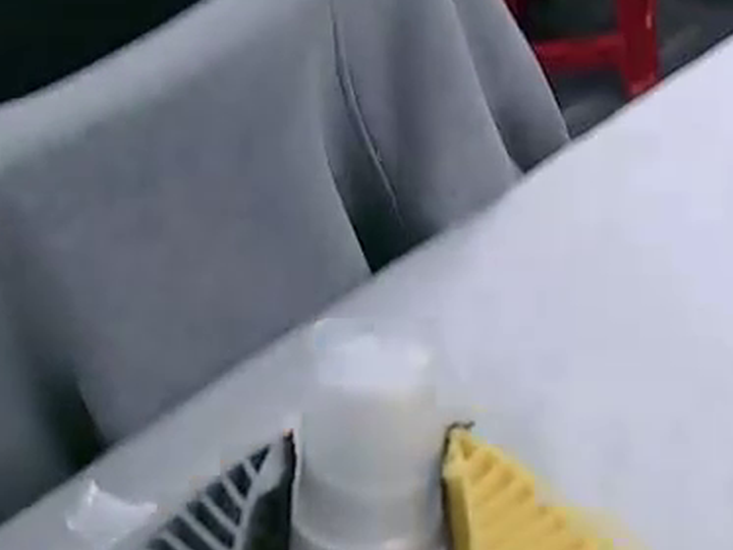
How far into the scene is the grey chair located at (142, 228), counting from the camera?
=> 479 mm
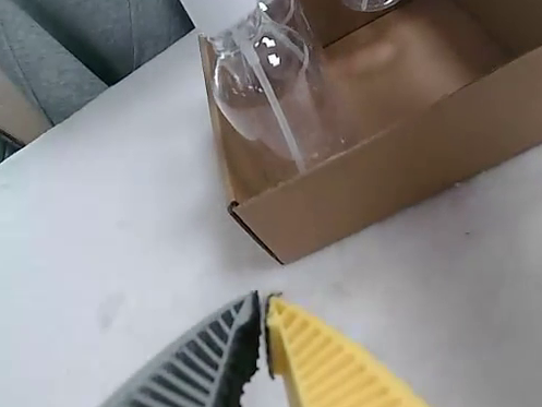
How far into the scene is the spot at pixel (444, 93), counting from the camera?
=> 266 mm
